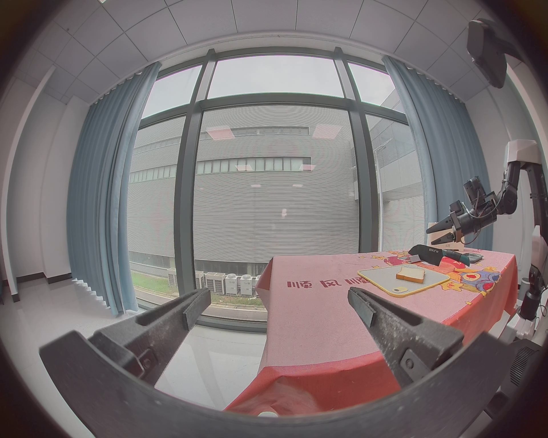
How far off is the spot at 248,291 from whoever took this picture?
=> 115.6 centimeters.
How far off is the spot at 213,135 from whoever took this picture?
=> 117.6 centimeters.
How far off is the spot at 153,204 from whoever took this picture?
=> 112.5 centimeters.
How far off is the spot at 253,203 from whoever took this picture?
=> 116.5 centimeters.
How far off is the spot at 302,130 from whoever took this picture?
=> 116.1 centimeters.
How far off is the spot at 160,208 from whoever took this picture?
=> 112.2 centimeters.
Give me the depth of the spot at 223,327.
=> Somewhere near 105.0 centimeters.
